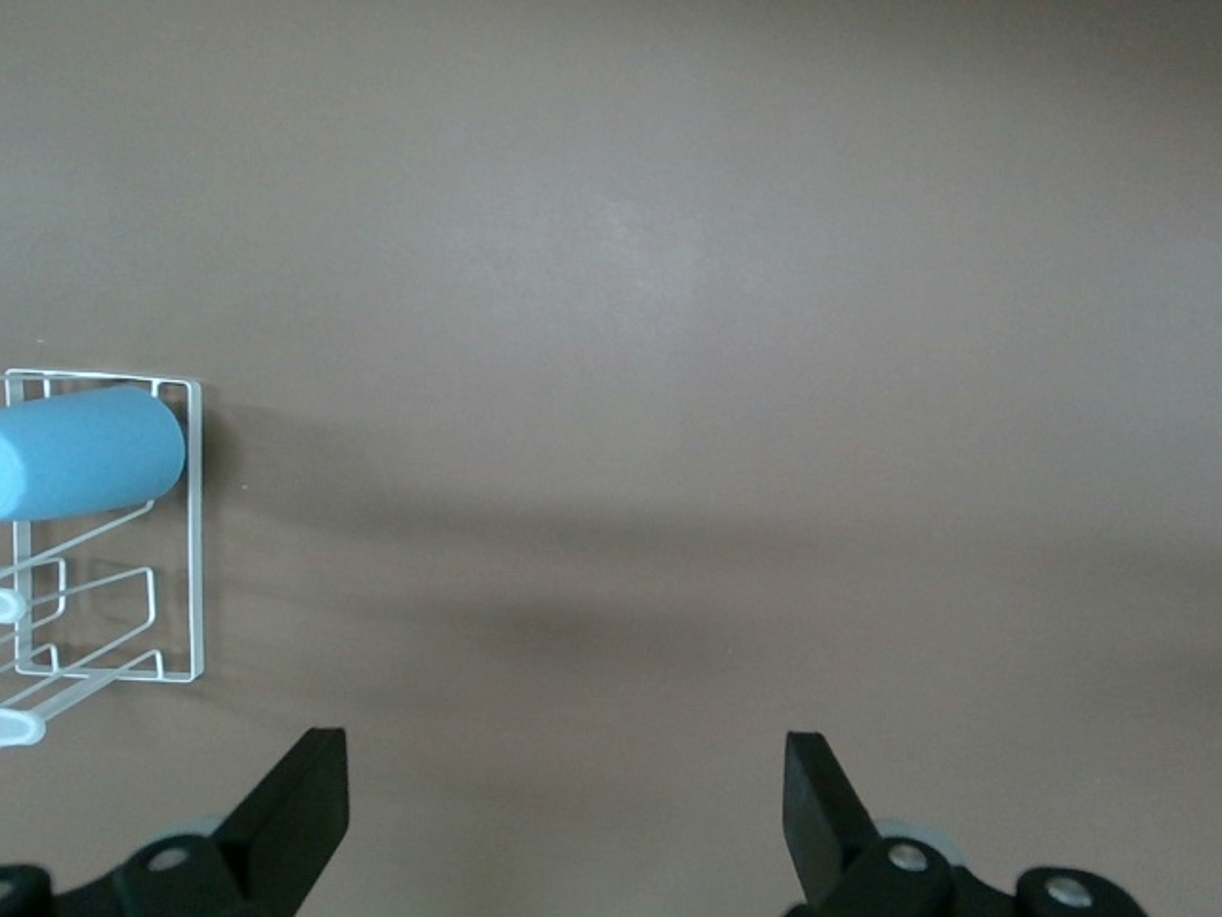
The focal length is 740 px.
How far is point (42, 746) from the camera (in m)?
0.578
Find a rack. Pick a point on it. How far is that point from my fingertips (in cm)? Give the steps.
Where the fingertips would meet: pixel (570, 746), depth: about 16.4 cm
Rack: pixel (100, 591), depth: about 55.9 cm
Ahead = object depth - fingertip depth = 55.9 - 16.4 = 39.5 cm
Right of the fingertips: about -38.4 cm
Down from the fingertips: about 3.3 cm
Total distance = sqrt(ahead^2 + right^2 + down^2) = sqrt(39.5^2 + (-38.4)^2 + 3.3^2) = 55.2 cm
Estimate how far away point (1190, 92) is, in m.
0.511
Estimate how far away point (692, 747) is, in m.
0.577
